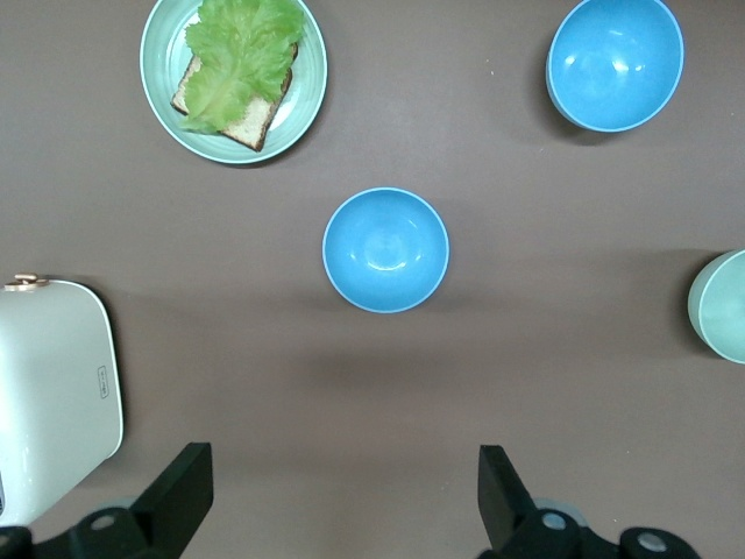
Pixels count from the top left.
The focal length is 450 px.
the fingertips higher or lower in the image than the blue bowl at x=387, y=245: lower
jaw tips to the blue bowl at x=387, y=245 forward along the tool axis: 14.8 inches
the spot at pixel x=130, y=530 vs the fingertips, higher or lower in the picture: lower
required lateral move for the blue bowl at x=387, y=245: right
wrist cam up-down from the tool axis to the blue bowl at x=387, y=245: up 3.0 inches
